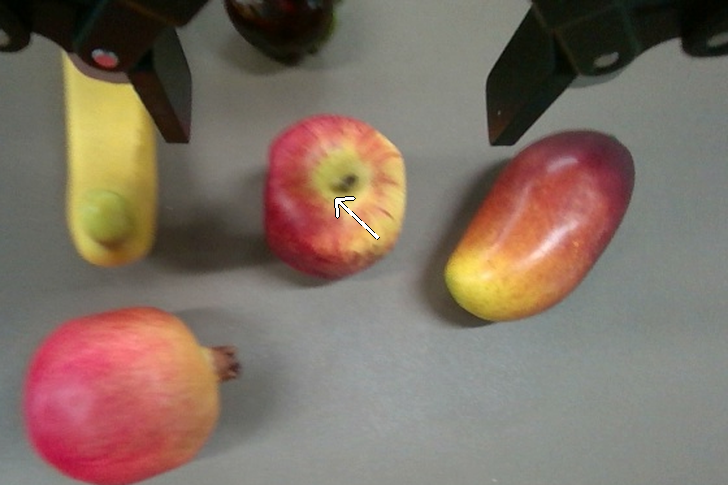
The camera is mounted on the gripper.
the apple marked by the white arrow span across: 62 mm
